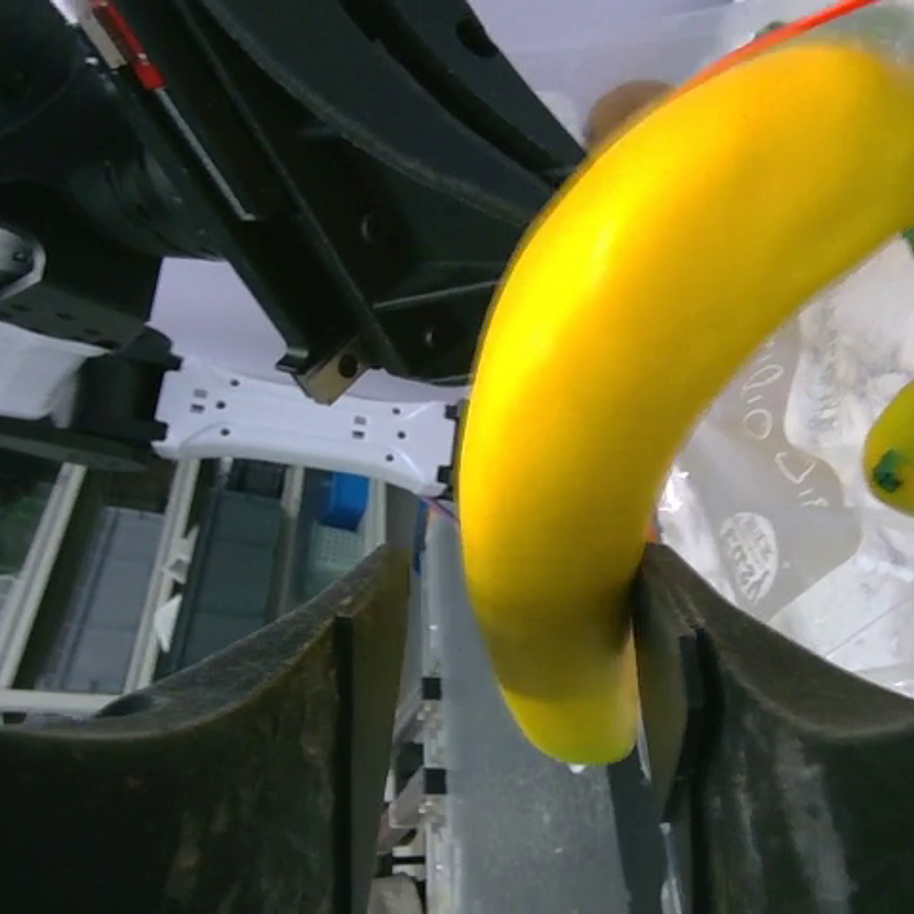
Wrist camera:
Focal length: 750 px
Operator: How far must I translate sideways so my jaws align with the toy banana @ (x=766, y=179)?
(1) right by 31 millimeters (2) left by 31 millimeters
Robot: (1)
